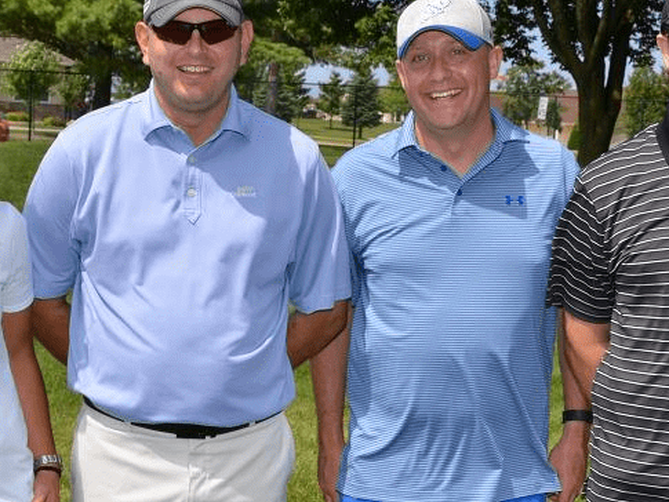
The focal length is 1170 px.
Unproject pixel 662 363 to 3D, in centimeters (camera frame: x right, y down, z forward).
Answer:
(91, 31, 325)

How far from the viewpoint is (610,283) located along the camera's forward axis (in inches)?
134

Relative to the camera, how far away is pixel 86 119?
3460mm

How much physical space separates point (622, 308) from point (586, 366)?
292 millimetres

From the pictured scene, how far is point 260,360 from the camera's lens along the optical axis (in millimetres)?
3417

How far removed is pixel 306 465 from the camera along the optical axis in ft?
25.1

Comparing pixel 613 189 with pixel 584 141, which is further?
pixel 584 141

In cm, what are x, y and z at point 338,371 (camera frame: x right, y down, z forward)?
(1, 39, 381)

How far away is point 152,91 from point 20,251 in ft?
2.44

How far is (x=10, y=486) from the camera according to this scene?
3004 millimetres

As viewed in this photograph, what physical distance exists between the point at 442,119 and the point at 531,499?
120cm

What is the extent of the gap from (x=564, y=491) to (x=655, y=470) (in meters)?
0.53

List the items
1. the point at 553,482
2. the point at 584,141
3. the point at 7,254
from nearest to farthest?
the point at 7,254 < the point at 553,482 < the point at 584,141

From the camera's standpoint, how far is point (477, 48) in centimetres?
364

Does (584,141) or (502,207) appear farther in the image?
(584,141)

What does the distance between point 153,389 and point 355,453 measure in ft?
2.23

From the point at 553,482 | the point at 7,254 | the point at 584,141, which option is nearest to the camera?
the point at 7,254

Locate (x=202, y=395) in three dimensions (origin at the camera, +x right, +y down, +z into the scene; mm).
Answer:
(-380, 414, 3343)

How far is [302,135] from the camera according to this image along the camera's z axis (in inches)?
143

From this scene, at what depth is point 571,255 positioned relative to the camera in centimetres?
344

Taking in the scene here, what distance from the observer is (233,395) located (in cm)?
339

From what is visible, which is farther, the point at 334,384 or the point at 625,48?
the point at 625,48

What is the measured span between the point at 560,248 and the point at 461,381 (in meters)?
0.49
